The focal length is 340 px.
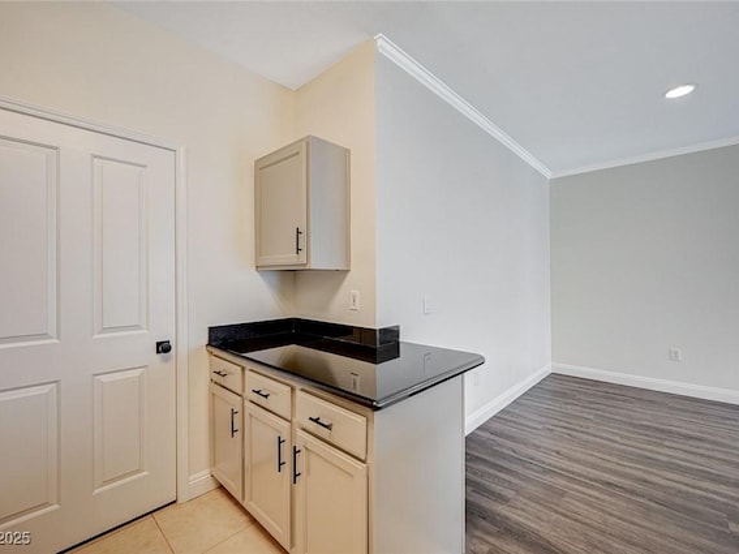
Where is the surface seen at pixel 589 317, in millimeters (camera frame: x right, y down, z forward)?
(2818, 515, 4257)

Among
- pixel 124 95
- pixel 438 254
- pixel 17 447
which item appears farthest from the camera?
pixel 438 254

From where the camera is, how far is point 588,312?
4.27 m

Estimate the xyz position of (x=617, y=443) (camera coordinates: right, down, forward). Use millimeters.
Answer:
(1952, 1313, 2621)

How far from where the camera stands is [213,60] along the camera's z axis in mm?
2145

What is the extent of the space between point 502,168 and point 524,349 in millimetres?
2005

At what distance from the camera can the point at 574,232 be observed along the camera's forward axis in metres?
4.36

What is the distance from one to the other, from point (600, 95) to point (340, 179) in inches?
87.4

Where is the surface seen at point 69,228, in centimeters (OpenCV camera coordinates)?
(-145, -23, 165)

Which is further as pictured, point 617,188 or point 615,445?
point 617,188

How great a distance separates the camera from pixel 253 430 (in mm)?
1726

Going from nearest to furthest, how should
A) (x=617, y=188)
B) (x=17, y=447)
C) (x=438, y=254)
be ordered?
(x=17, y=447) → (x=438, y=254) → (x=617, y=188)

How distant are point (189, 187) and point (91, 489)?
168cm

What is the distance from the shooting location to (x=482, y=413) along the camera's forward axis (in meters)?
2.98

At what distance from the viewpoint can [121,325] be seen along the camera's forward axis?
182 centimetres

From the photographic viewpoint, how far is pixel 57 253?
5.33 ft

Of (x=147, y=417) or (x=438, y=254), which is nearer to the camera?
(x=147, y=417)

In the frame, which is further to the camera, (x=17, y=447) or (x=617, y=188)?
(x=617, y=188)

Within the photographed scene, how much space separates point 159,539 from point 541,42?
346 centimetres

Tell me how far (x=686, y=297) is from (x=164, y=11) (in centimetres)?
523

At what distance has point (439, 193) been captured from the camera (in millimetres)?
2494

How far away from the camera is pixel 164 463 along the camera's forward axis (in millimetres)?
1954

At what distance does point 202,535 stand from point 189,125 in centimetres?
228
